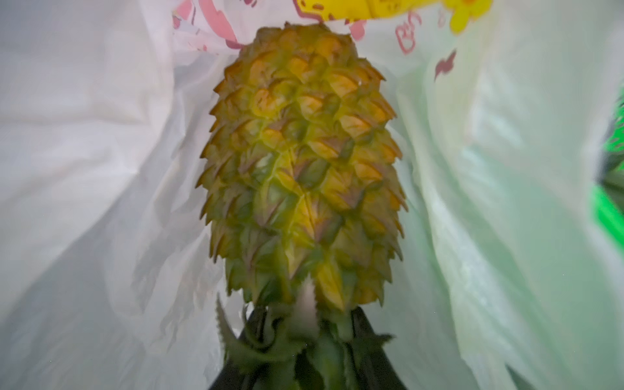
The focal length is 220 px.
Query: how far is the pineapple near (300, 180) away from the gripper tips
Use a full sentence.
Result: Measured from the fingertips, the pineapple near (300, 180) is 5.9 cm away.
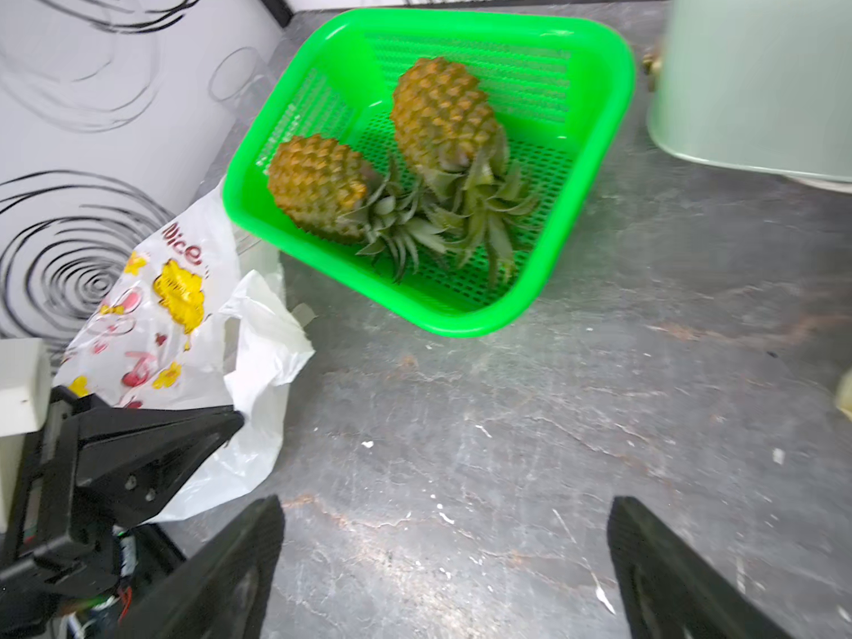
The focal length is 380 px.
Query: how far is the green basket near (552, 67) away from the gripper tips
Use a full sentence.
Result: Measured from the fingertips, the green basket near (552, 67) is 35.9 cm away.
